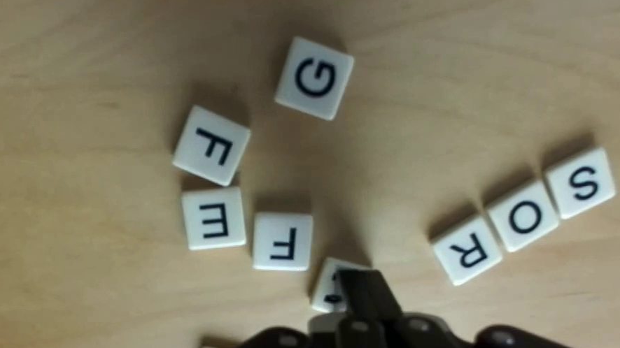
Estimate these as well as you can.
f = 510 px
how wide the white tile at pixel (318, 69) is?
0.7 inches
